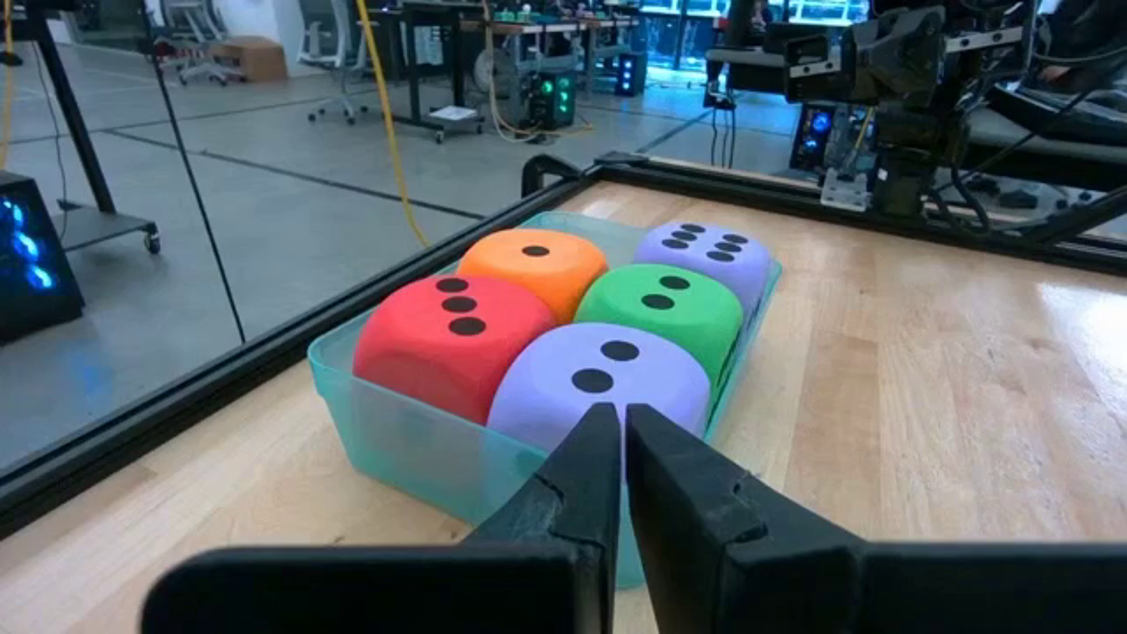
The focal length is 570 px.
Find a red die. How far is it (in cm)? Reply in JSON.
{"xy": [448, 331], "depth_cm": 26.4}
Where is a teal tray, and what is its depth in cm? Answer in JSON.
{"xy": [444, 458], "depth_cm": 25.3}
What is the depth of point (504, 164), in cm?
403.4
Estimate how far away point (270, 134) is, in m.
4.387
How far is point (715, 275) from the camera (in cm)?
34.1
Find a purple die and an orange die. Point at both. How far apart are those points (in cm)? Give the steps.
Purple die: at (710, 249), depth ≈ 36.0 cm
Orange die: at (550, 261), depth ≈ 33.5 cm
Difference across the image ≈ 10.1 cm
Depth difference = 36.0 - 33.5 = 2.5 cm
Distance = sqrt(difference across the image^2 + depth difference^2) = sqrt(10.1^2 + 2.5^2) = 10.4 cm
